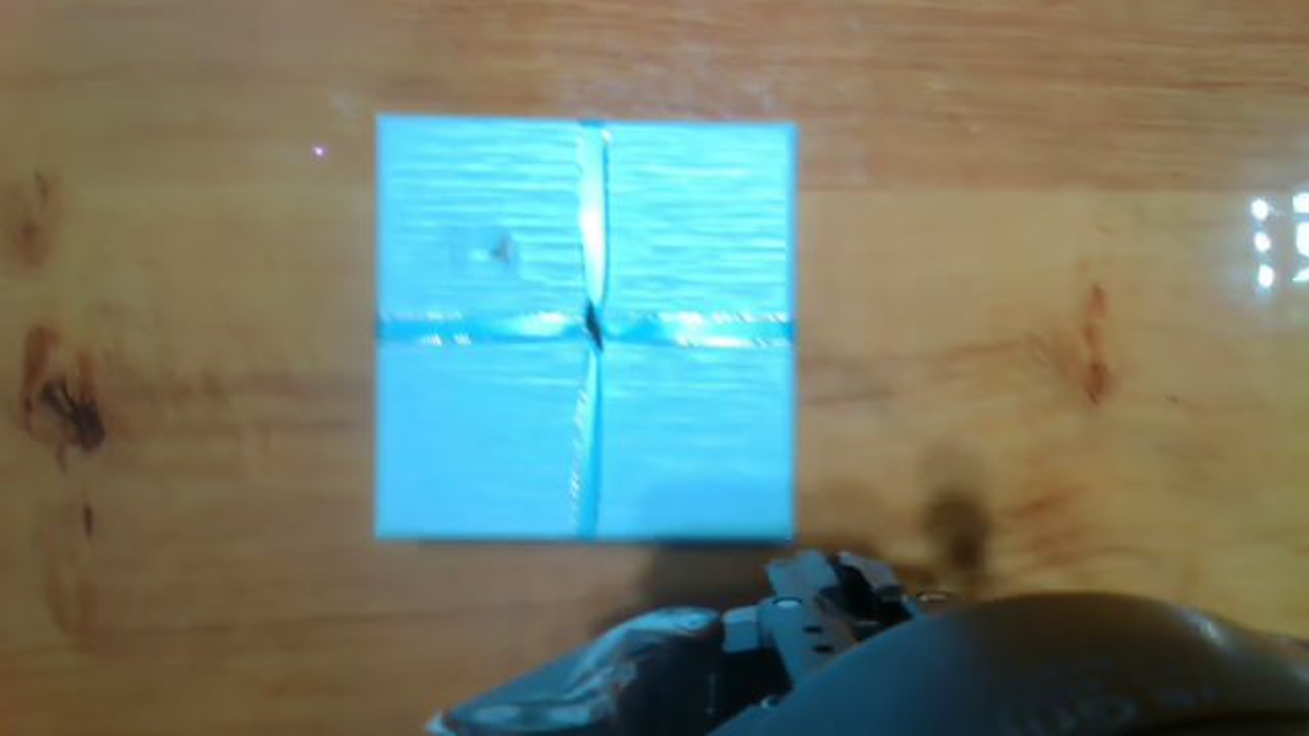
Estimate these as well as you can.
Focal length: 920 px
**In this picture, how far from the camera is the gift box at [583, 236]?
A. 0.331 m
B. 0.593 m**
A.

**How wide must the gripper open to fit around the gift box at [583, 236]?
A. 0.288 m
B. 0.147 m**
B.

